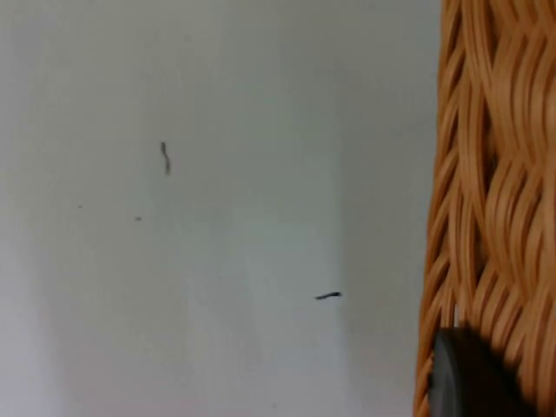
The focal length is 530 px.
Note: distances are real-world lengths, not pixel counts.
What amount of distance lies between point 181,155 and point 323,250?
0.269ft

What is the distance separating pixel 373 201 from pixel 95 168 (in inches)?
5.11

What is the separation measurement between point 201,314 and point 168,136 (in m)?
0.077

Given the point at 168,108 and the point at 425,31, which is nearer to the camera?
the point at 168,108

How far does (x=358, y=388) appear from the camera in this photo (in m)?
0.269

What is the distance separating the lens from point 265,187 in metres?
0.236

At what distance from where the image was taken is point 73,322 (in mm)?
207

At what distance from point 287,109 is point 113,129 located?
74mm

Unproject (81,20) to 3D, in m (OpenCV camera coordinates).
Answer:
(-0.075, -0.075, 0.203)

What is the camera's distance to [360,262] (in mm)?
264

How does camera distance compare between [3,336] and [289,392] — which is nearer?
[3,336]

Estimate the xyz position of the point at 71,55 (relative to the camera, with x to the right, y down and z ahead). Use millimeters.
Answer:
(-79, -61, 202)

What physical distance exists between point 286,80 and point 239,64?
22 mm

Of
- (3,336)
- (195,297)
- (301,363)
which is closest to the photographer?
(3,336)

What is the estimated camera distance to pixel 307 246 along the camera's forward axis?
0.250 m

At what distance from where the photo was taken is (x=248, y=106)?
8.91 inches

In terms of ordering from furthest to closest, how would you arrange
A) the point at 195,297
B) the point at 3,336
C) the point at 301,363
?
the point at 301,363
the point at 195,297
the point at 3,336

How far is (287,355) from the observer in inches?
9.82

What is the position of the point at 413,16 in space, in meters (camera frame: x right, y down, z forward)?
(0.062, -0.096, 0.255)

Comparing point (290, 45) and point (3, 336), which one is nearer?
point (3, 336)

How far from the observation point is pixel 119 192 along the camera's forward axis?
0.695 ft

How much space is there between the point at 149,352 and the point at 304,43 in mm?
147

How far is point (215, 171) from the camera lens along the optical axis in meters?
0.225
